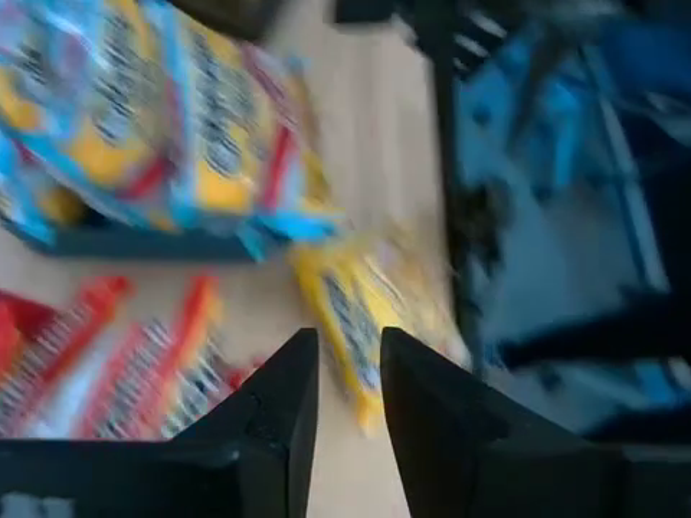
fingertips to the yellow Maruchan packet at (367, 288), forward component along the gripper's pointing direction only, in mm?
~227 mm.
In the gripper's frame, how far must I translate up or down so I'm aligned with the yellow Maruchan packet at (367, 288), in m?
Down by 0.082 m.
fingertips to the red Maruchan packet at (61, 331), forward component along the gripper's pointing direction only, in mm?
~79 mm.
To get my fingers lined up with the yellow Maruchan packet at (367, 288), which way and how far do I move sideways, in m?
Right by 0.037 m.
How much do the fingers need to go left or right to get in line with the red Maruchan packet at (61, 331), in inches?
Left by 4.5 in.
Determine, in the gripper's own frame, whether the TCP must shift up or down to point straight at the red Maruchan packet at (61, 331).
Down.
